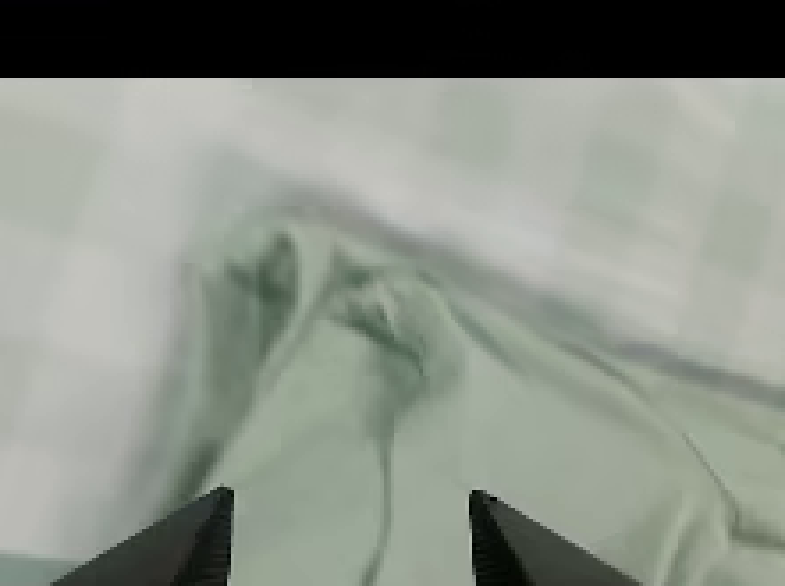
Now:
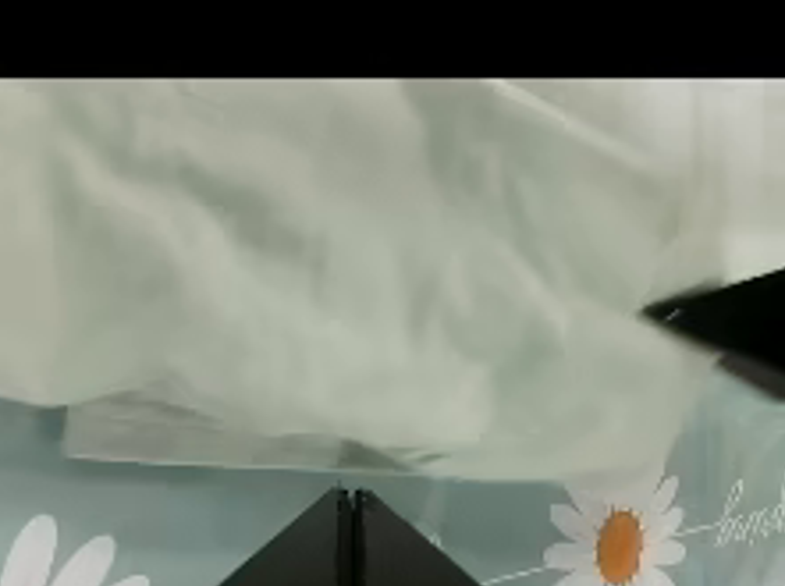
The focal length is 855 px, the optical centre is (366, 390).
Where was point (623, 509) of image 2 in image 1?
out of view
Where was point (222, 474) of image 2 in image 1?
out of view
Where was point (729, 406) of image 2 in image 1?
out of view
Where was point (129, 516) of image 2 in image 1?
out of view
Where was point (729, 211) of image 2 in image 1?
out of view
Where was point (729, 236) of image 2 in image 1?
out of view
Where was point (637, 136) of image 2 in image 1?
out of view
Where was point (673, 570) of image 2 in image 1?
out of view
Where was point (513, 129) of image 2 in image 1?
out of view
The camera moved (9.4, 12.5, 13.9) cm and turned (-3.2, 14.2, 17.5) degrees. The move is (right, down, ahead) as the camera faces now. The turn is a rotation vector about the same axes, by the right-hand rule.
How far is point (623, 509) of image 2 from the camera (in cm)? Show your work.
In image 1: out of view, so can't triangulate
Depth by eye ≈ 44.6 cm
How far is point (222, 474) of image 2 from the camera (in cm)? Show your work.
In image 1: out of view, so can't triangulate
Depth by eye ≈ 30.4 cm
